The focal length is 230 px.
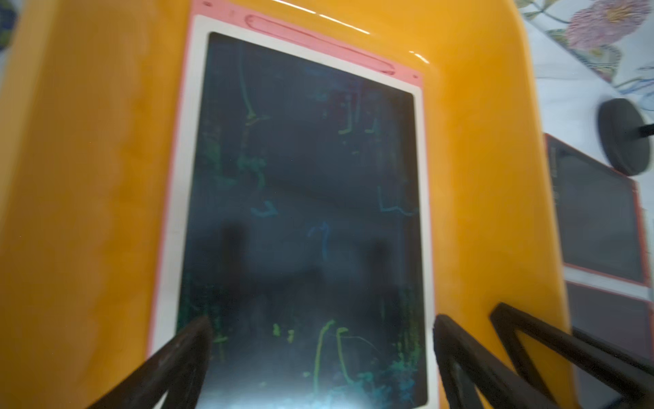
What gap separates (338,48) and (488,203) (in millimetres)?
154

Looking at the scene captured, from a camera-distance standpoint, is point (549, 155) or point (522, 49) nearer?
point (522, 49)

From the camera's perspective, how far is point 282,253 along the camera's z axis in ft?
0.463

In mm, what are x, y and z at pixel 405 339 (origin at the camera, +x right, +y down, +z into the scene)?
(58, 92, 161)

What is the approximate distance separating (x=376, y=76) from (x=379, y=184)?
0.271 feet

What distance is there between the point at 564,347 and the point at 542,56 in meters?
0.343

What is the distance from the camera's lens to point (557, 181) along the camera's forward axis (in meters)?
0.266

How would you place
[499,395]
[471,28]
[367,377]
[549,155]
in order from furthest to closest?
[549,155] > [471,28] > [367,377] > [499,395]

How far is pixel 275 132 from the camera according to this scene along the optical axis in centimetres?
14.8

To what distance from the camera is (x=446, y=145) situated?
197 millimetres

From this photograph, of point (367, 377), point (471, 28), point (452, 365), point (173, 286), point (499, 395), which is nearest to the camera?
point (499, 395)

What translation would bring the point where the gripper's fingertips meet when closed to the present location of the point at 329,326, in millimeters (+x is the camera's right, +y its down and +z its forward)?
(3, 25, 50)

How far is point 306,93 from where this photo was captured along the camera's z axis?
0.159 metres

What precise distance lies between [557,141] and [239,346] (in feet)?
1.287

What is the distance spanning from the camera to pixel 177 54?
135mm

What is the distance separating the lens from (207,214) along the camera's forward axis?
131 mm

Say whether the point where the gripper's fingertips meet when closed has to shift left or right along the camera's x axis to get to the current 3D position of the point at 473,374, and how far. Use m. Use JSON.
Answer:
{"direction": "right", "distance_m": 0.047}

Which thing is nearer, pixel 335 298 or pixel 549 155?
pixel 335 298

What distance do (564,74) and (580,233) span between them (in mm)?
203

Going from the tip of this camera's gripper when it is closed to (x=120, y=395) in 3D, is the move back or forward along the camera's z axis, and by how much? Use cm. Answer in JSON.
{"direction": "back", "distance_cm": 3.6}

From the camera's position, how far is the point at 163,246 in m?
0.122

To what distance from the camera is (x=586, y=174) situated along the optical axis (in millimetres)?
292

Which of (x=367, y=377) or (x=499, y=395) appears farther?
(x=367, y=377)

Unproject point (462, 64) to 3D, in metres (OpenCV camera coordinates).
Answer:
(0.117, -0.106, 0.192)

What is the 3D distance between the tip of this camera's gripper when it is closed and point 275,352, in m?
0.057

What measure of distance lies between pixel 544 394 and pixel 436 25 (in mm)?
241

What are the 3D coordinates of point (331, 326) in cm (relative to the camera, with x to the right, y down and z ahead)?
(0.5, 7.5, 14.5)
